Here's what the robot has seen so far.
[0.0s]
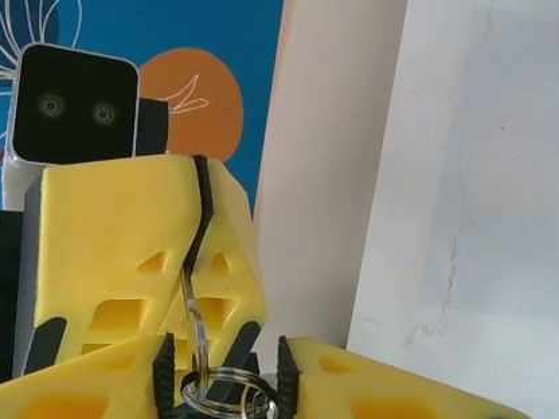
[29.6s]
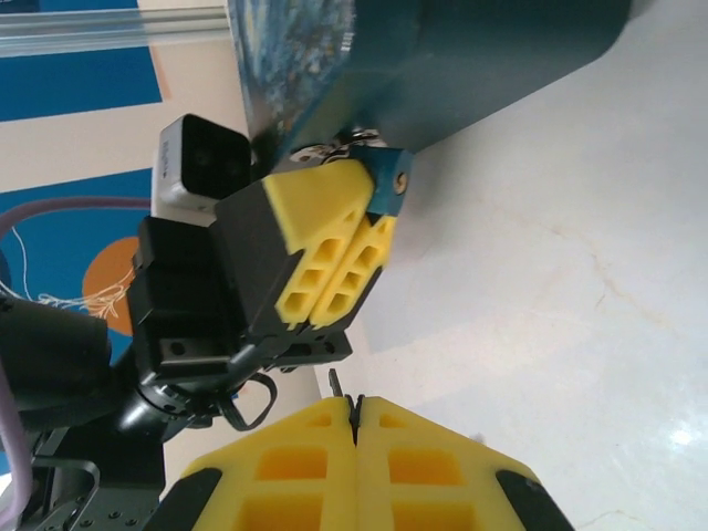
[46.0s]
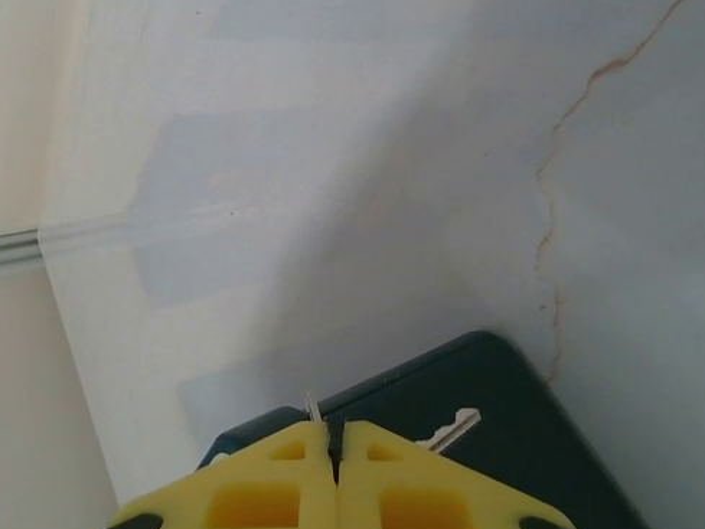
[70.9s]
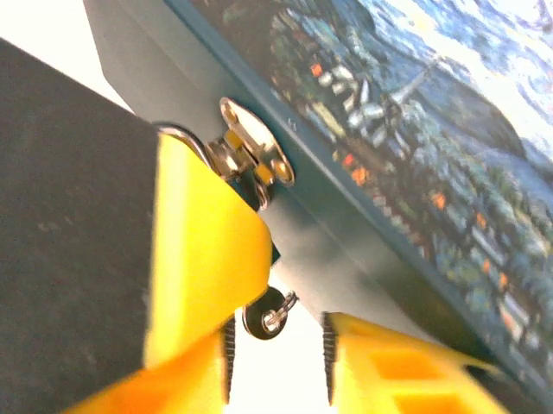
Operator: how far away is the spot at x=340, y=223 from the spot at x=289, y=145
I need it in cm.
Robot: 2.2 centimetres
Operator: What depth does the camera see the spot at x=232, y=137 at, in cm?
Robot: 9.1 centimetres
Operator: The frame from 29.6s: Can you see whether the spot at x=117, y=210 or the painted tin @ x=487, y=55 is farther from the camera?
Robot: The spot at x=117, y=210
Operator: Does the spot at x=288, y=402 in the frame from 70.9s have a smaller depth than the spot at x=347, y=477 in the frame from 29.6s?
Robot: No
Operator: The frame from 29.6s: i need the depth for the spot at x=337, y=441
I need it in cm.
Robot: 7.2 centimetres
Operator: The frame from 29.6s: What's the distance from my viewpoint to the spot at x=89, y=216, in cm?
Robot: 68.7 centimetres
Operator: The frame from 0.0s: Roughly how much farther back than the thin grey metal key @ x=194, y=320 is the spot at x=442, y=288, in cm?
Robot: 36.3 centimetres
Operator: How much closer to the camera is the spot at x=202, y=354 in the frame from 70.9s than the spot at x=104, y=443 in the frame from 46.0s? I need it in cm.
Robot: 53.5 centimetres
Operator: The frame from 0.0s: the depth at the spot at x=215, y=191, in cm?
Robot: 9.7 centimetres
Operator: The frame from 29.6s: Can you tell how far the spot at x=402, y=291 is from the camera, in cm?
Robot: 30.4 centimetres
